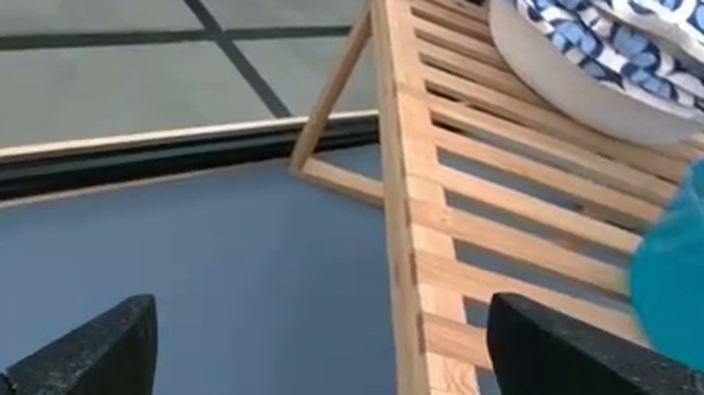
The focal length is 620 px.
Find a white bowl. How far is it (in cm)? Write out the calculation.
Position in the image: (610, 112)
Opposite edges: (491, 31), (675, 142)
Size in pixels = sqrt((675 - 491)**2 + (142 - 31)**2) = 215 px
Actual size ~ 11.2 cm
Distance from the camera = focal length * actual size / size in pixels = 620 * 11.2 / 215 = 32.3 cm
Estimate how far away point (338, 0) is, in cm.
276.7
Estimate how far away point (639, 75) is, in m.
0.278
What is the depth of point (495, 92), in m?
0.327
